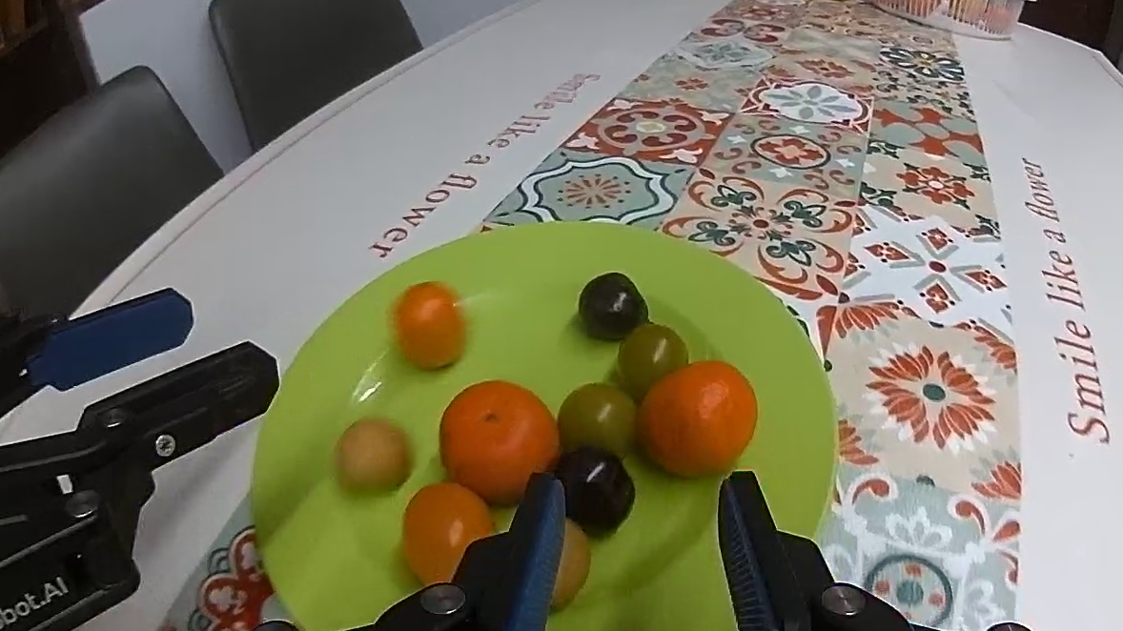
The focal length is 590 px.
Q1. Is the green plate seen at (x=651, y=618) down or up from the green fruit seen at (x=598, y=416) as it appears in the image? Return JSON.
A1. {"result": "down"}

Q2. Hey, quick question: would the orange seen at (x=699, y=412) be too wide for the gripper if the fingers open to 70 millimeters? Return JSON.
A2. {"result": false}

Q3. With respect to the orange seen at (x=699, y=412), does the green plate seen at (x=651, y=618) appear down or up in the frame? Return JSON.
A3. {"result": "down"}

